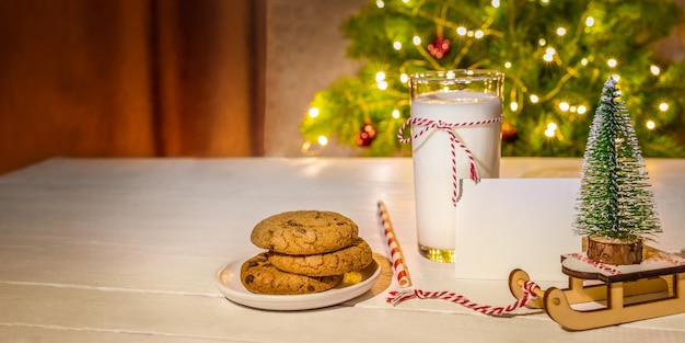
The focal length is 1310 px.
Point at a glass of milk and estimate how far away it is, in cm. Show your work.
Location: (451, 150)
Edges: (431, 260), (466, 69)
Size in the image = √((466 − 431)² + (260 − 69)²) = 194 px
Actual size ≈ 14.9 cm
Depth = focal length × actual size ÷ size in the image = 1310 × 14.9 ÷ 194 = 100.6 cm
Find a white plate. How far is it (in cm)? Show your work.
Location: (291, 300)
Edges: (219, 289), (368, 289)
Size in the image = 368 − 219 = 149 px
Actual size ≈ 10.3 cm
Depth = focal length × actual size ÷ size in the image = 1310 × 10.3 ÷ 149 = 90.6 cm
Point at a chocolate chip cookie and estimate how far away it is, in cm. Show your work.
Location: (325, 261)
Edges: (274, 265), (372, 256)
Size in the image = √((372 − 274)² + (265 − 256)²) = 98 px
Actual size ≈ 6.8 cm
Depth = focal length × actual size ÷ size in the image = 1310 × 6.8 ÷ 98 = 90.9 cm
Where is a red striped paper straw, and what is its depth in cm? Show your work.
Location: (394, 248)
Edges: (379, 201), (406, 286)
Size in the image = √((406 − 379)² + (286 − 201)²) = 89 px
Actual size ≈ 6.9 cm
Depth = focal length × actual size ÷ size in the image = 1310 × 6.9 ÷ 89 = 101.6 cm
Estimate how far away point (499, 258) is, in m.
0.98
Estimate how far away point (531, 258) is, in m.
0.98
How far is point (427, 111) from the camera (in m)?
1.00
